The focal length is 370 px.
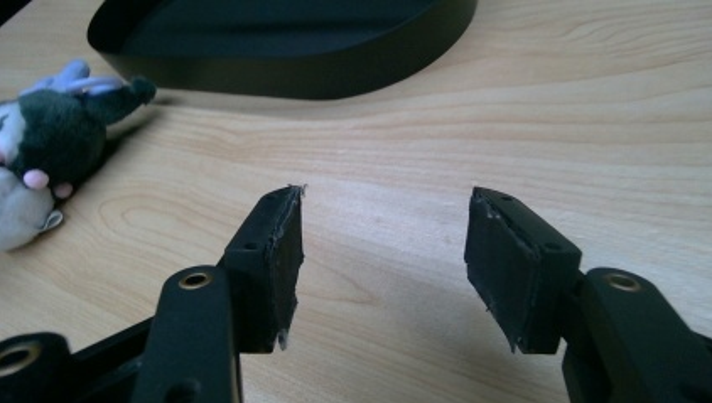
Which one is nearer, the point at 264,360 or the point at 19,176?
the point at 264,360

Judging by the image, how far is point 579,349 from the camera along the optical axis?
0.219ft

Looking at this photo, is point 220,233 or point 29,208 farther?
point 29,208

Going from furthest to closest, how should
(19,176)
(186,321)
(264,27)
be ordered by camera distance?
(264,27), (19,176), (186,321)

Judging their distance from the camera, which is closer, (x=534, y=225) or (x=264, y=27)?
(x=534, y=225)

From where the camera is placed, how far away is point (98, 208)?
0.686ft

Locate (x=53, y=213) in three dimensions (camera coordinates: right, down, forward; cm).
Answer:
(-17.3, 0.7, 20.8)

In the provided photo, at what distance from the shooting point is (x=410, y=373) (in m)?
0.12

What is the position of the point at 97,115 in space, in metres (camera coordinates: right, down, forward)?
(-0.150, -0.050, 0.211)

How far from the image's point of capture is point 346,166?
17.2 centimetres

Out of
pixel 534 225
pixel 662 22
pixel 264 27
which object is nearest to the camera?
pixel 534 225

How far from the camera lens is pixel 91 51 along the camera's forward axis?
13.02 inches

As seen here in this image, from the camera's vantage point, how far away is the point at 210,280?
6.7 cm

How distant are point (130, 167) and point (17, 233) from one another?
63 mm

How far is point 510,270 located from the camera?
7.9cm

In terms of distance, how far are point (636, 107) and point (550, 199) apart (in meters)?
0.06

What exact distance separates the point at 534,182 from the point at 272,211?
104mm

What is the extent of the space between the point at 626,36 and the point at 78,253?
0.29 m

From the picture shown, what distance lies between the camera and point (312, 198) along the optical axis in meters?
0.17

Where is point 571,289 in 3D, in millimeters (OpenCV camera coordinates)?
(42, 17, 71)

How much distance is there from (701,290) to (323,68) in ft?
0.55

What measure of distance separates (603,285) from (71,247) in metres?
0.24

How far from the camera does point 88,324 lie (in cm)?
16.6
